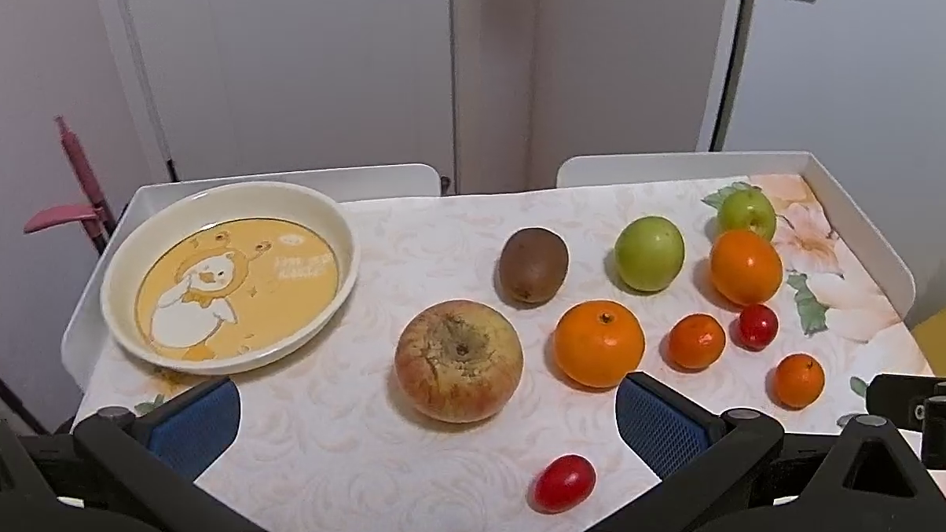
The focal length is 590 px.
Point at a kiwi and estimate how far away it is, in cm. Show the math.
Position in the image: (529, 267)
Opposite edges: (500, 255), (565, 276)
Apparent span = sqrt((565 - 500)^2 + (276 - 255)^2) = 68 px
True span ≈ 4.9 cm
Depth = focal length * true span / apparent span = 590 * 4.9 / 68 = 42.5 cm
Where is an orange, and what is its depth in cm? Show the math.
Position in the image: (599, 342)
Opposite edges: (563, 372), (632, 313)
Apparent span = sqrt((632 - 563)^2 + (372 - 313)^2) = 91 px
True span ≈ 5.6 cm
Depth = focal length * true span / apparent span = 590 * 5.6 / 91 = 36.3 cm
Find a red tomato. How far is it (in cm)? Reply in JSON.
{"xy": [569, 477], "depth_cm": 28.6}
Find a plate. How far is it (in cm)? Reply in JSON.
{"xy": [220, 285], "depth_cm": 43.3}
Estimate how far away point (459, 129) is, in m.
1.455
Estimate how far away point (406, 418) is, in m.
0.349
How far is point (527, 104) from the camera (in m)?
1.420
